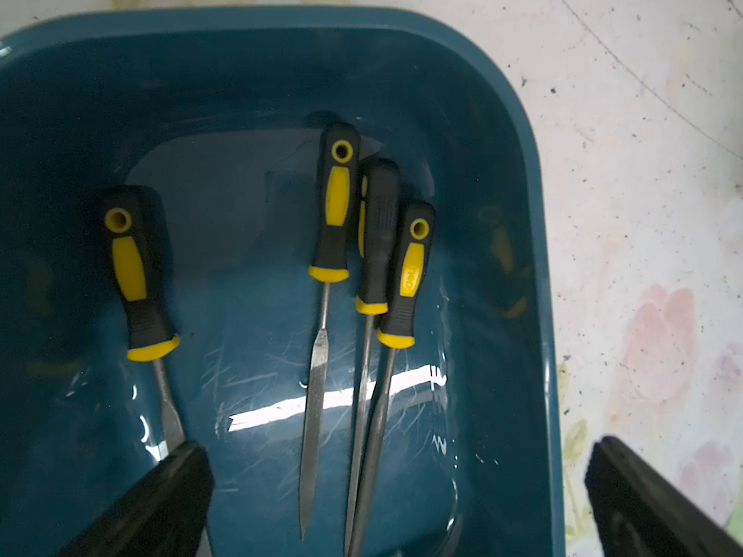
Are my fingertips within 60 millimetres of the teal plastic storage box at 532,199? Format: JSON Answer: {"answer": false}
